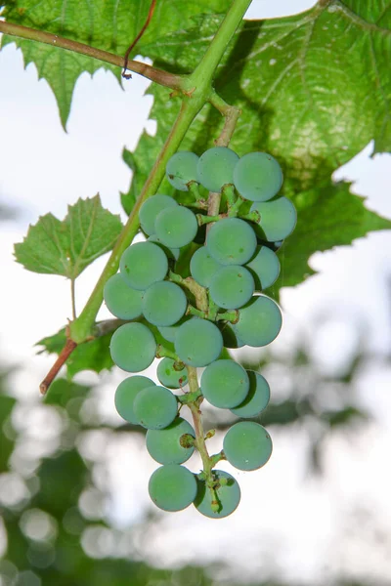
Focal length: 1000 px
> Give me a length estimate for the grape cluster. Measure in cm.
~10.9 cm
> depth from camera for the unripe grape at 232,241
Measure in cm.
~28.4 cm
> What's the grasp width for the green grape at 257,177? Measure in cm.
~1.4 cm
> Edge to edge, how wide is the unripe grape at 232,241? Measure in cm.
~1.4 cm
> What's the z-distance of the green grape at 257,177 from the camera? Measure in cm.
~28.9 cm
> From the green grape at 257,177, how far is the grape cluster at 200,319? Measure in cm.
~4.4 cm
